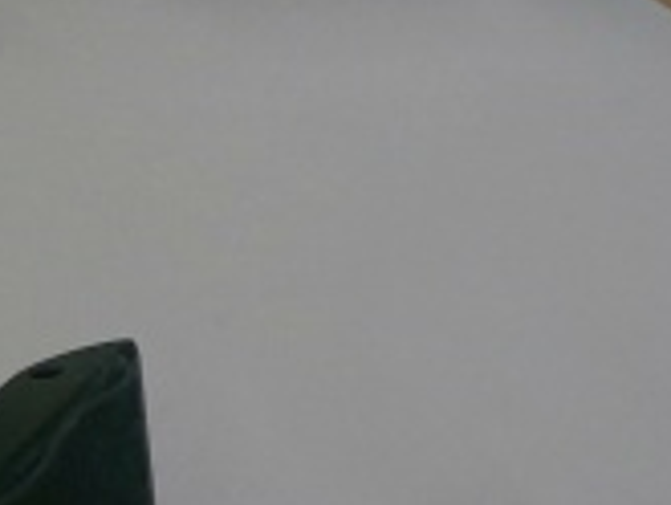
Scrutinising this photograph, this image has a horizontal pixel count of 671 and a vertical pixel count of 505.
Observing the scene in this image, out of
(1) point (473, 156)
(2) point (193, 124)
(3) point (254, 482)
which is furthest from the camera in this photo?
(1) point (473, 156)

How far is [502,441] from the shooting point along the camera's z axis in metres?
0.20

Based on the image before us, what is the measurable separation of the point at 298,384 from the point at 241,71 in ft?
0.46

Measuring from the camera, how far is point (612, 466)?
0.20 meters

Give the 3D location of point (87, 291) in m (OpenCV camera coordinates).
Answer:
(-0.055, 0.009, 0.208)

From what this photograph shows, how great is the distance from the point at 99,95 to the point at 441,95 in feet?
0.40

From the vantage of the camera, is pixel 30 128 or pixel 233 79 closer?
pixel 30 128

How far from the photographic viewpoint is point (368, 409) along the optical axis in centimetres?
19.7

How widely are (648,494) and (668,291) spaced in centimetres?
8.7

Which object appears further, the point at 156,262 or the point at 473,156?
the point at 473,156

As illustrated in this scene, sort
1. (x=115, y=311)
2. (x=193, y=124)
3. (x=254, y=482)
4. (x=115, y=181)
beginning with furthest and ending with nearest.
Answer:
(x=193, y=124) → (x=115, y=181) → (x=115, y=311) → (x=254, y=482)

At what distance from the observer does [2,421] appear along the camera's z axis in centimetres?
7.9

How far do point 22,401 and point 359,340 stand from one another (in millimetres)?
137

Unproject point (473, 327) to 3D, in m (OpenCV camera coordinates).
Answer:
(0.036, 0.020, 0.229)

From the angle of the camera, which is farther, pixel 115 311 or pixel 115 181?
pixel 115 181

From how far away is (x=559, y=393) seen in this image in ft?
0.71

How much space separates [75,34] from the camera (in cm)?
29.8

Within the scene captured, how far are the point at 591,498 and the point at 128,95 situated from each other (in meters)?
0.18

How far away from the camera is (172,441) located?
7.07 inches

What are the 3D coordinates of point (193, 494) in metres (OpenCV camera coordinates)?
(-0.027, 0.047, 0.171)

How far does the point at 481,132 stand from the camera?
1.031 ft

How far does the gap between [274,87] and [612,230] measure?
0.12m

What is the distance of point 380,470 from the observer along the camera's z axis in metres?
0.18
